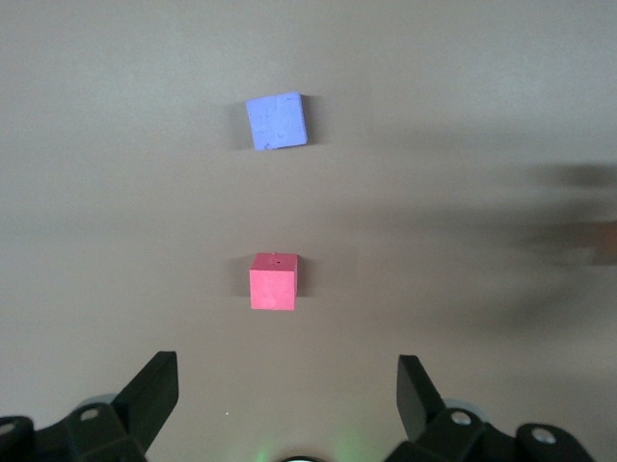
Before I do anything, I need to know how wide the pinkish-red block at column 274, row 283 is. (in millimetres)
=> Something like 65 millimetres.
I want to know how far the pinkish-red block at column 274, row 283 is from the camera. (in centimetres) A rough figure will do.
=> Roughly 50 centimetres from the viewpoint.
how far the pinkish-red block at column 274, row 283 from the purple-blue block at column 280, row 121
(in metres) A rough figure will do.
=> Roughly 0.21 metres.
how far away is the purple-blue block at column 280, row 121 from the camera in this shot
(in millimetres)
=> Estimated at 433 millimetres.
